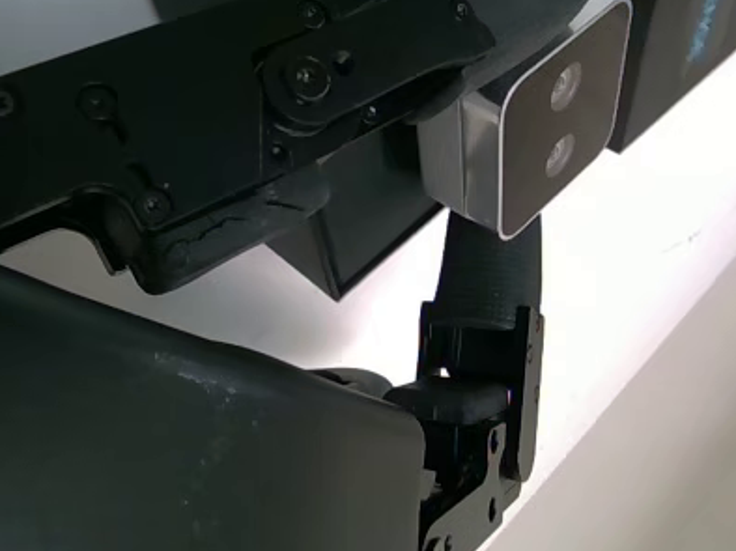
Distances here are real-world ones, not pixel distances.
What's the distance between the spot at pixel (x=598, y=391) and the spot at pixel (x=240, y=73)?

Roughly 0.644m.

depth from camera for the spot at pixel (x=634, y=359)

Roughly 0.711m.

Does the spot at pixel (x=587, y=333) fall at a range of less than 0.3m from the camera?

Nope.

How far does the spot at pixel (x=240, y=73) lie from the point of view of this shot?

Roughly 0.084m.

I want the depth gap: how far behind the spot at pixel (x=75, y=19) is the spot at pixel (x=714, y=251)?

Roughly 0.579m.

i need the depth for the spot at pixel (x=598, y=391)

Roughly 0.674m.

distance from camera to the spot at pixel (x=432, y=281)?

Roughly 0.304m.

